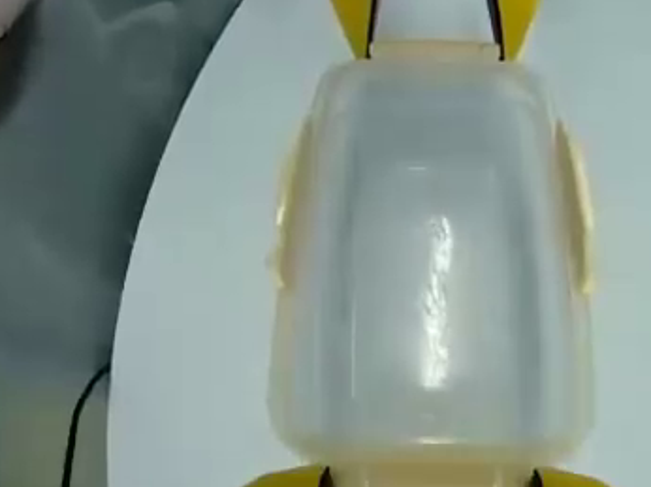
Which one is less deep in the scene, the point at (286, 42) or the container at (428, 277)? the container at (428, 277)
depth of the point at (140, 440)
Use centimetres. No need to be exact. 21 cm
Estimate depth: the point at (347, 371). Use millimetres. 166 mm
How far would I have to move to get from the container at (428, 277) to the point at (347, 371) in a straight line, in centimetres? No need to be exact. 6 cm
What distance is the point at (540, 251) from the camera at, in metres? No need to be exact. 0.17 m
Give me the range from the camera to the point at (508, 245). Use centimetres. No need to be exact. 18 cm
